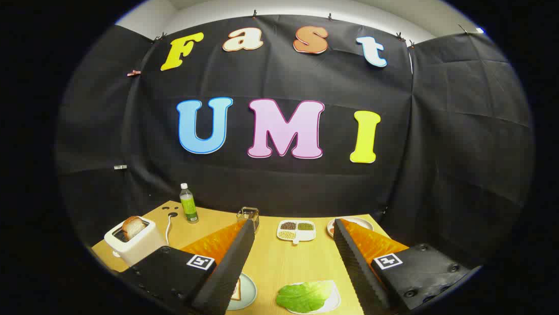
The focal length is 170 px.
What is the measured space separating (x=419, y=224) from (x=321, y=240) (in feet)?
2.29

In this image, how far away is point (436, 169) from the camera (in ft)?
2.07

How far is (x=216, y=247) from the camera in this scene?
9.3 cm

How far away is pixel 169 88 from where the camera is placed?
0.77 meters

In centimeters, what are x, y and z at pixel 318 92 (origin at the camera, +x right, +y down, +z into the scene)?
(18.8, -37.3, 75.6)

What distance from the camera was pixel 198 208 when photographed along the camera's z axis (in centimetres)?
82.7

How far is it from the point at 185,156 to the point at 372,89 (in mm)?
1133

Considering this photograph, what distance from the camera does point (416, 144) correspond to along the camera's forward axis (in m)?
0.75

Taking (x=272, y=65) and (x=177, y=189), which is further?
(x=177, y=189)

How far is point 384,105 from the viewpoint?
2.508ft

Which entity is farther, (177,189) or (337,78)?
(177,189)

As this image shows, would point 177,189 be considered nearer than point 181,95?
No

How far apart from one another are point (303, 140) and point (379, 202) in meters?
0.64

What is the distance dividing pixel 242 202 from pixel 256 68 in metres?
0.81

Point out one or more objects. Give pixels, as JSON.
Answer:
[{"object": "bread", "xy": [236, 291]}, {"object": "greens", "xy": [304, 295]}, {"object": "toaster", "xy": [133, 242]}, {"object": "near-edge tray", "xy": [332, 301]}]

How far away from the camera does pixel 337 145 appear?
0.79 meters

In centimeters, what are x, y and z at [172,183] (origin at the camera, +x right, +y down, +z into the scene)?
(-66.4, 18.2, 86.2)

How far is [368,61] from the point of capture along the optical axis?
2.371 feet
